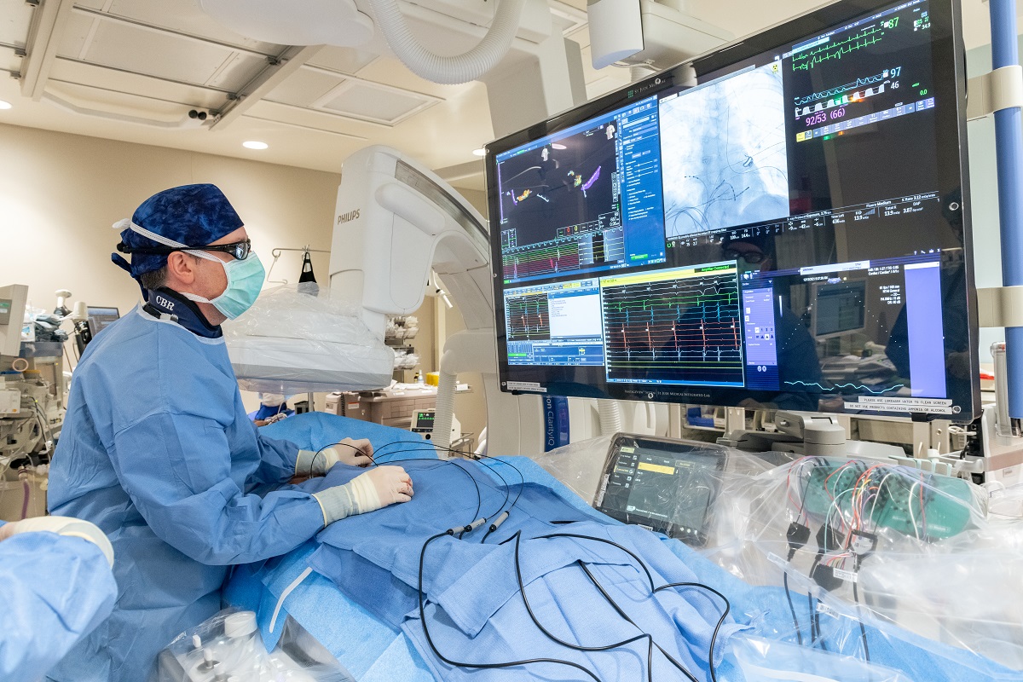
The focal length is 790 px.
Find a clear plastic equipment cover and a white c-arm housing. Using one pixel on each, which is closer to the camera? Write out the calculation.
Clear plastic equipment cover: at (306, 343), depth: about 226.0 cm
White c-arm housing: at (398, 277), depth: about 251.1 cm
Compare the depths: 226.0 < 251.1
Closer to the camera: clear plastic equipment cover
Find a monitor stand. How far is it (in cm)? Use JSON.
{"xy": [807, 437], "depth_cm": 185.2}
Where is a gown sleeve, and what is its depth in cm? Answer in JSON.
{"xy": [205, 492], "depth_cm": 182.3}
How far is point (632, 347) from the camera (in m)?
2.09
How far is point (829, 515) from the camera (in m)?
1.63
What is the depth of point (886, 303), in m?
1.66
